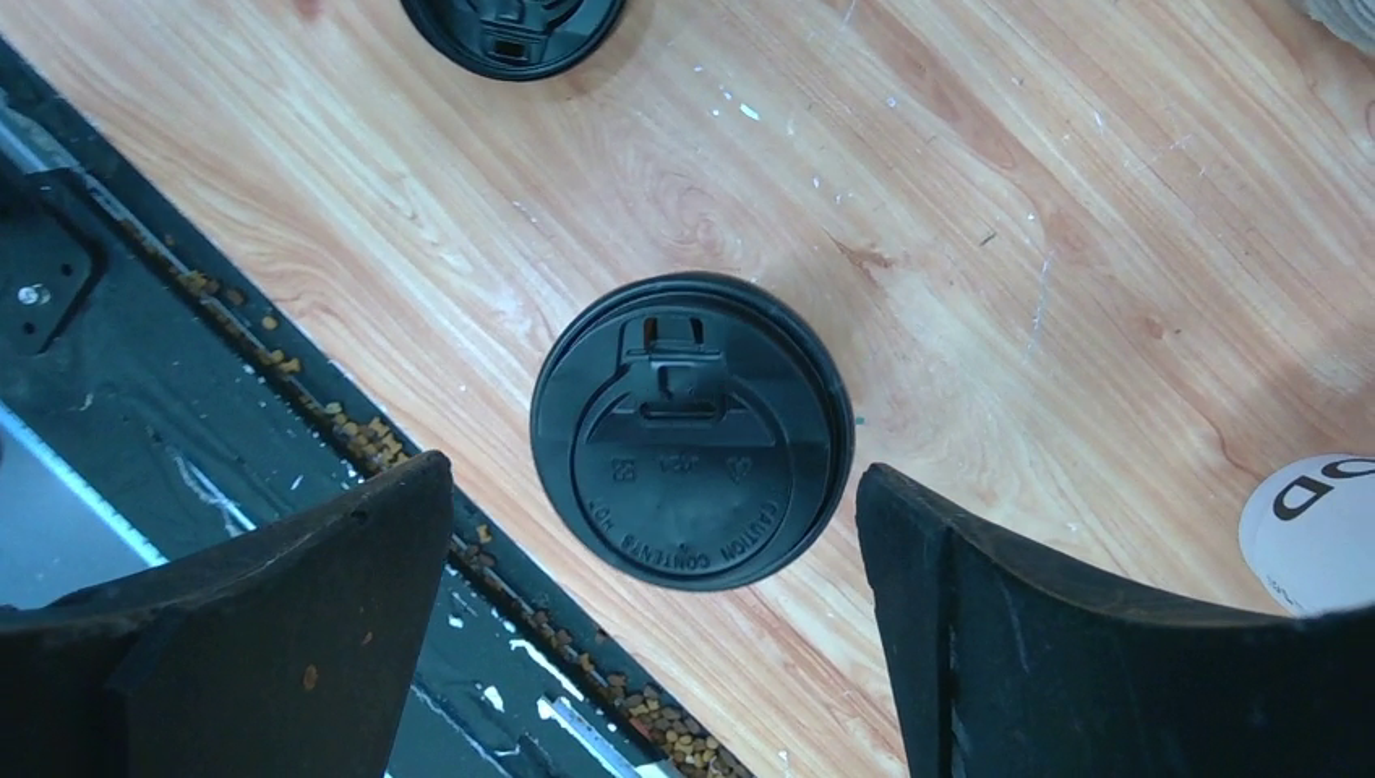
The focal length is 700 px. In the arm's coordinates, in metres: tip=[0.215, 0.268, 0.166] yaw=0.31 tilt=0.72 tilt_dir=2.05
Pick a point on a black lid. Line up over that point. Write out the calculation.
Black lid: pixel (689, 409)
Going straight down, the gripper lands at: (676, 434)
Gap right in the image: about 0.004 m
Gap up in the image: about 0.007 m
Image right, in the arm's axes = (cos(yaw), sin(yaw)) = (cos(0.31), sin(0.31)) = (0.952, 0.305)
Image up, in the arm's axes = (-sin(yaw), cos(yaw)) = (-0.305, 0.952)
Move = gap right * image right + gap up * image up = 0.004 * (0.952, 0.305) + 0.007 * (-0.305, 0.952) = (0.002, 0.008) m
New position = tip + move = (0.215, 0.268) + (0.002, 0.008) = (0.217, 0.276) m
Length of the move = sqrt(0.002^2 + 0.008^2) = 0.008 m
Already lined up (within 0.02 m)? 0.008 < 0.02, so yes
